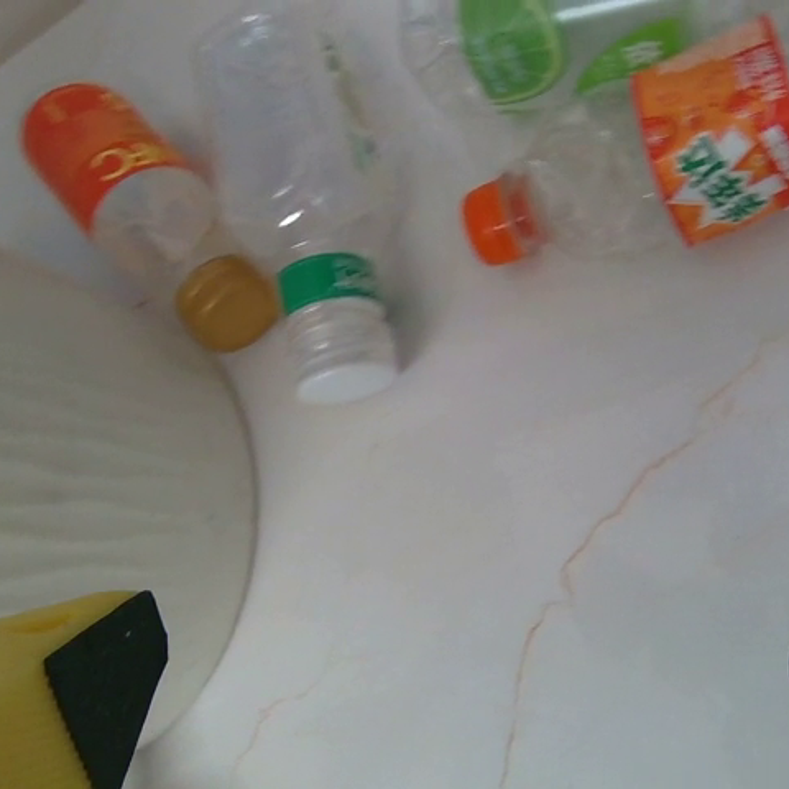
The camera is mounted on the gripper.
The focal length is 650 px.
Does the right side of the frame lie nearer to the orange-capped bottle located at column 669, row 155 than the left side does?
yes
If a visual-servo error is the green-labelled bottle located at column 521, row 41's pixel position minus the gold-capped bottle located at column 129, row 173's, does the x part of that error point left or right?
right
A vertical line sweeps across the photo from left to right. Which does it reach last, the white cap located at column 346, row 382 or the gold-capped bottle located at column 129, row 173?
the white cap
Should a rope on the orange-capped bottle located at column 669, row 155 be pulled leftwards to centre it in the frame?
yes
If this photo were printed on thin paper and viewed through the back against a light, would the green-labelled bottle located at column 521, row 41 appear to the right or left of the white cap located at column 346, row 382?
left
